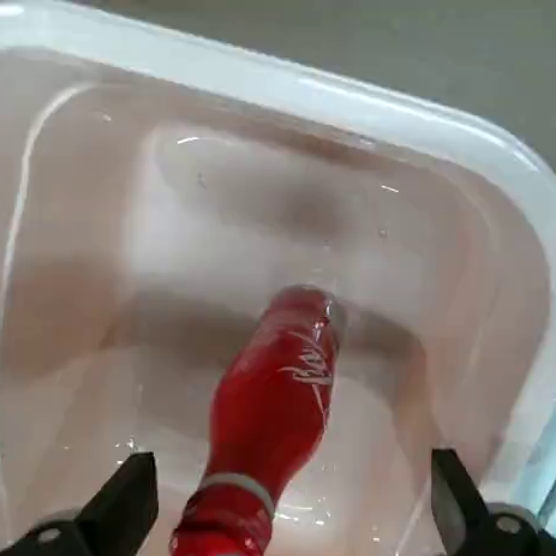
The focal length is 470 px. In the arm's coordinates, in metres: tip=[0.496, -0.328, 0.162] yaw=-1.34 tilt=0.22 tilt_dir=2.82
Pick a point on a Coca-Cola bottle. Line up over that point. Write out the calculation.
Coca-Cola bottle: at (270, 396)
Going straight down, the gripper lands at: (318, 374)
Offset right in the image ≈ -0.017 m
Offset up in the image ≈ 0.001 m
Image right, in the arm's axes = (cos(yaw), sin(yaw)) = (cos(-1.34), sin(-1.34)) = (0.229, -0.973)
Image up, in the arm's axes = (-sin(yaw), cos(yaw)) = (0.973, 0.229)
Move = offset right · image right + offset up · image up = -0.017 · (0.229, -0.973) + 0.001 · (0.973, 0.229) = (-0.003, 0.017) m
Target = tip + move = (0.496, -0.328) + (-0.003, 0.017) = (0.493, -0.311) m
Distance to move = √((-0.003)² + 0.017²) = 0.017 m
Lined up before the move (within 0.02 m)? 0.017 < 0.02, so yes
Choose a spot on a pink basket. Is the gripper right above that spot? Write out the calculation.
Pink basket: at (298, 79)
Going straight down, the gripper lands at: (318, 374)
Offset right in the image ≈ 0.002 m
Offset up in the image ≈ 0.116 m
Image right, in the arm's axes = (cos(yaw), sin(yaw)) = (cos(-1.34), sin(-1.34)) = (0.229, -0.973)
Image up, in the arm's axes = (-sin(yaw), cos(yaw)) = (0.973, 0.229)
Move = offset right · image right + offset up · image up = 0.002 · (0.229, -0.973) + 0.116 · (0.973, 0.229) = (0.113, 0.025) m
Target = tip + move = (0.496, -0.328) + (0.113, 0.025) = (0.609, -0.303) m
Distance to move = √(0.113² + 0.025²) = 0.116 m
Lined up (within 0.02 m)? 0.116 ≥ 0.02, so no
